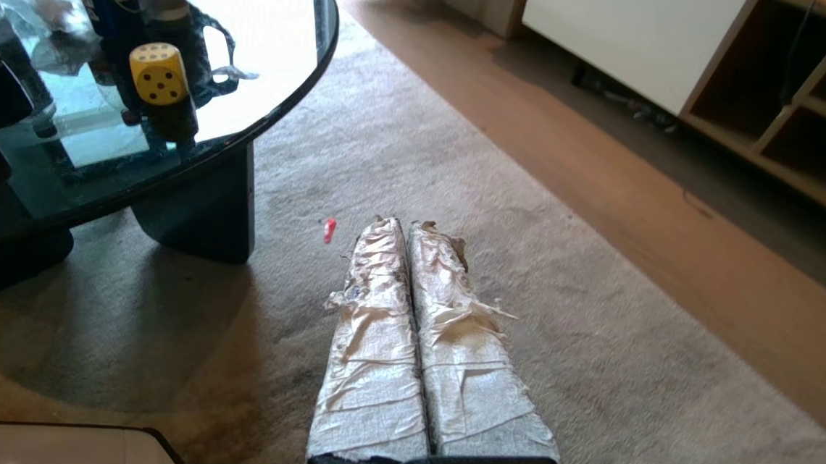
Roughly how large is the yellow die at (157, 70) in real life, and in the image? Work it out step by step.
Real size ~ 6.5 cm
Edges: (151, 43), (165, 104)
Size in the image = sqrt((165 - 151)**2 + (104 - 43)**2) = 63 px
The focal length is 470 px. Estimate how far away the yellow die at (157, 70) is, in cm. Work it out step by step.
Depth = focal length * real size / size in the image = 470 * 6.5 / 63 = 48.5 cm
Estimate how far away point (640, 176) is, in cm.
114.7
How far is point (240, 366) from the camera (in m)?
0.789
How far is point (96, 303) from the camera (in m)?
0.862
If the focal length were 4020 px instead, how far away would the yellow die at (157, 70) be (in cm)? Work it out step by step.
Depth = focal length * real size / size in the image = 4020 * 6.5 / 63 = 414.8 cm
